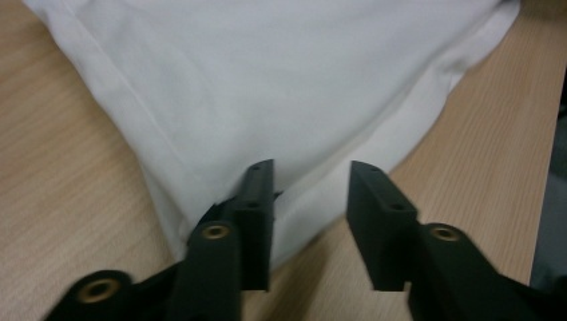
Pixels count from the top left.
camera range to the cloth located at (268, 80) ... 14.8 cm
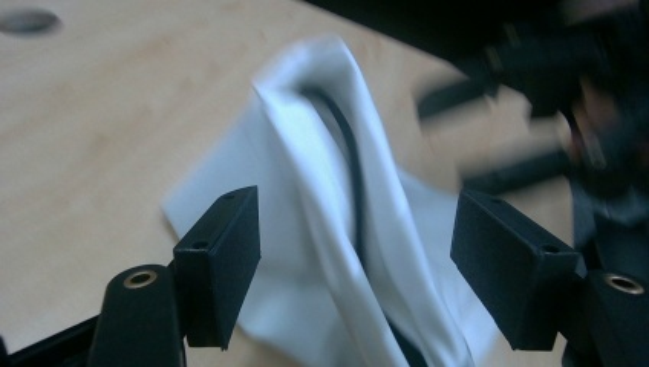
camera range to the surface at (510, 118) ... 35.1 cm
